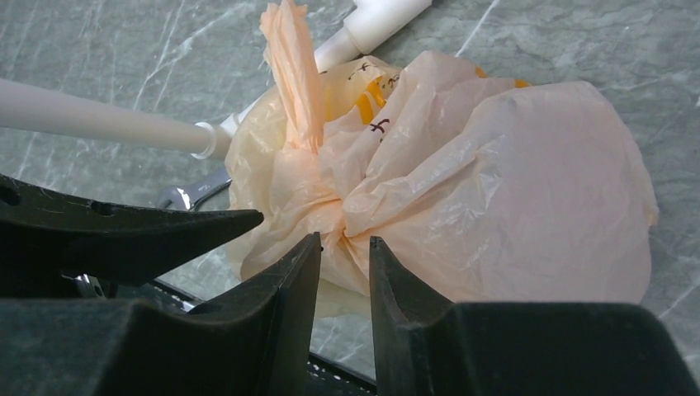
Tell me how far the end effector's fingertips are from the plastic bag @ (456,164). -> 2.2 in
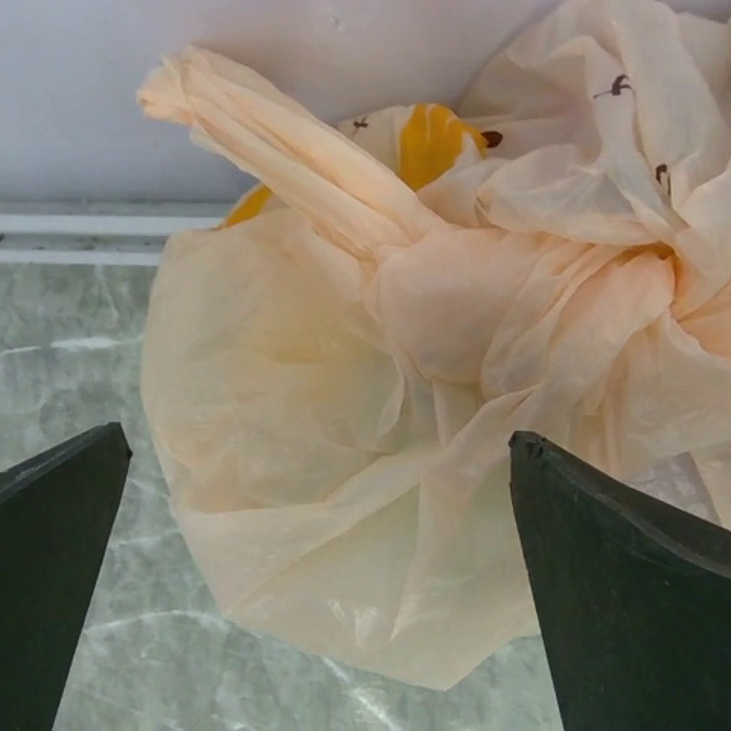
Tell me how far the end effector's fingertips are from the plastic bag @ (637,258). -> 3.1 in
